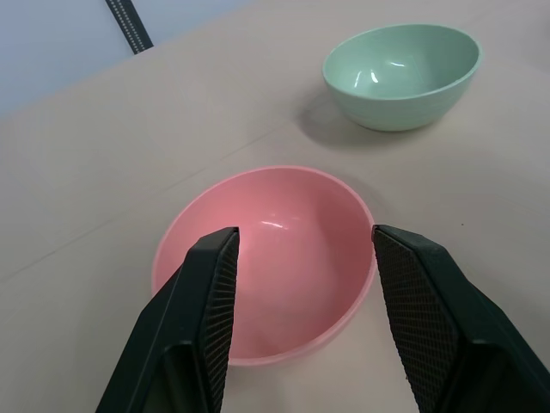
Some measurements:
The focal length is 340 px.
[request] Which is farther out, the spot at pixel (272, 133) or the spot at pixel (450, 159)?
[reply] The spot at pixel (272, 133)
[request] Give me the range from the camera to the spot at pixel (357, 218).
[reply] 21.4 centimetres
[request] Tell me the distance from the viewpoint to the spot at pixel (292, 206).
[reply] 25.5 centimetres
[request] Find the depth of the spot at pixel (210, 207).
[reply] 24.4 centimetres
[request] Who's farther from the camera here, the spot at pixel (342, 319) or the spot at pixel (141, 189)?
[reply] The spot at pixel (141, 189)
